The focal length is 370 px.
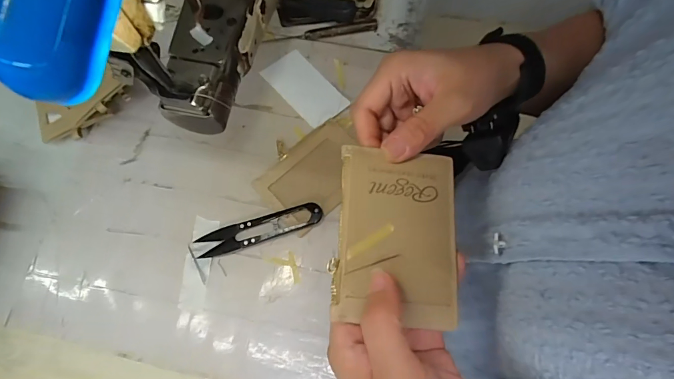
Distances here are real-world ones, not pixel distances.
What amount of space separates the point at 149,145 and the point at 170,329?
0.182 m

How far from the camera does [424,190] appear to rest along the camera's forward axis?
238 mm

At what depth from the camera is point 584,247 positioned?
0.225 meters

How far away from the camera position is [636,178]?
0.222 m

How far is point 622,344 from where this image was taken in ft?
0.644

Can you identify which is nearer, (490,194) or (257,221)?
(490,194)

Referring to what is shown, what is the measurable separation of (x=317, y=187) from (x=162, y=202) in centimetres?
15.3

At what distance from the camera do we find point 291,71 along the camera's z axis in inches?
16.56

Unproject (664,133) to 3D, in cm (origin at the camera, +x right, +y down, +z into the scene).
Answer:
(18.8, -3.2, 21.5)

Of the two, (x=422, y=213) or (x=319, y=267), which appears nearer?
(x=422, y=213)

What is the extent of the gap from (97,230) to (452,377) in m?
0.335

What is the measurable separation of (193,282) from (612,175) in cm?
33.7

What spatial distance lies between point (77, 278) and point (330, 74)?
324mm

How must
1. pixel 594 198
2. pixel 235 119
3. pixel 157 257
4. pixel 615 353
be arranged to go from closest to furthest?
1. pixel 615 353
2. pixel 594 198
3. pixel 157 257
4. pixel 235 119

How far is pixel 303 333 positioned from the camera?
339 millimetres

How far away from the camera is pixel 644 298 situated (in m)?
0.200

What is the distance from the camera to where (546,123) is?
274 mm

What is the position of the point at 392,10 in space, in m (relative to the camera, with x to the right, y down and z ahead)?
(0.066, -0.216, 0.451)

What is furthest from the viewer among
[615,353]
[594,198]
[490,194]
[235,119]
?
[235,119]

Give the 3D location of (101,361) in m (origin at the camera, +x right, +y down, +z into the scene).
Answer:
(-0.204, 0.149, 0.324)

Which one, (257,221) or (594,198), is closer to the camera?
(594,198)

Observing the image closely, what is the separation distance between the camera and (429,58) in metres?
0.252

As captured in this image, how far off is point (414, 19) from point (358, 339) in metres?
0.400
